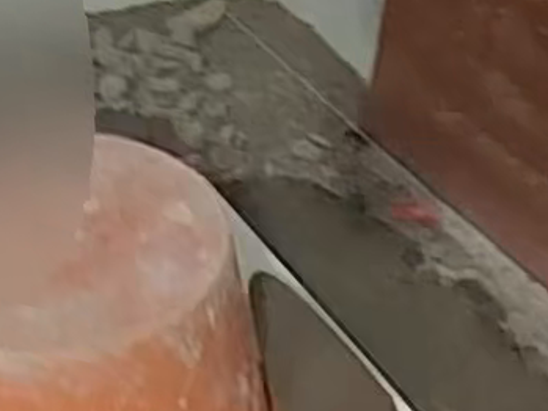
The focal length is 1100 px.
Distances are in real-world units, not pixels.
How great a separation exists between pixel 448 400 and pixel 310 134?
41.3 cm

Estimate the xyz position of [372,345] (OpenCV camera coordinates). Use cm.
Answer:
(8.1, 11.6, 90.2)

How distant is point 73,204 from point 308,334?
0.794ft

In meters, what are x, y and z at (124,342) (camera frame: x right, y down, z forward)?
(-0.077, 0.071, 0.578)

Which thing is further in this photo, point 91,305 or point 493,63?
point 493,63

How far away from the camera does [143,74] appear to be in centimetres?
130.9

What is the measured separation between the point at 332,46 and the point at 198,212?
784mm

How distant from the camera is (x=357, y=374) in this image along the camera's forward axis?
32.47 inches

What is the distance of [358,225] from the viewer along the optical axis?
107.6cm

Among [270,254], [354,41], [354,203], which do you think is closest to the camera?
[270,254]

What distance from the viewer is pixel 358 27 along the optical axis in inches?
54.06

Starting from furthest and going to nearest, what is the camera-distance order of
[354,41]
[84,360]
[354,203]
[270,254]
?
[354,41] > [354,203] > [270,254] > [84,360]

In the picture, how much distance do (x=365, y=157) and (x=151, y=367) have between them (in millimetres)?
635

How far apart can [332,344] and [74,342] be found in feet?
0.99

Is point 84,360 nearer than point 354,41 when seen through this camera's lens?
Yes

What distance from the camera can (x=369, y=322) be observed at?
93.5 centimetres

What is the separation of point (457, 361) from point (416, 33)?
0.38 m

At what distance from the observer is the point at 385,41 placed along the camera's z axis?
1188mm

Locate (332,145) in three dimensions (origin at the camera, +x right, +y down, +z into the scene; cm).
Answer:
(6.3, -6.5, 119.5)

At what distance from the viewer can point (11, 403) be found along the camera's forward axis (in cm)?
58.0

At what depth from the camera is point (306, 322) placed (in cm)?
83.7

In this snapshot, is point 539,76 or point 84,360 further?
point 539,76

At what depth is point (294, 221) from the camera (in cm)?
106.2
